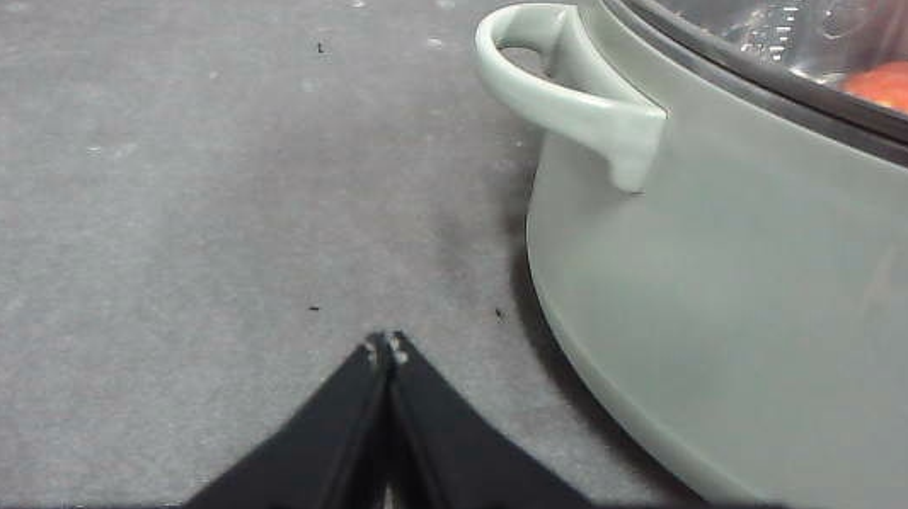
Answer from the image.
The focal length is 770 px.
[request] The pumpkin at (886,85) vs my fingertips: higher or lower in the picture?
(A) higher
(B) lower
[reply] (A)
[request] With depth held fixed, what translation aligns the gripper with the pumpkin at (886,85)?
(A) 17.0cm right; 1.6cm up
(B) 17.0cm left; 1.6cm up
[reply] (A)
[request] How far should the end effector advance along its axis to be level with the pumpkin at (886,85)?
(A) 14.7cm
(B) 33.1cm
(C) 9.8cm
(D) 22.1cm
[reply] (A)
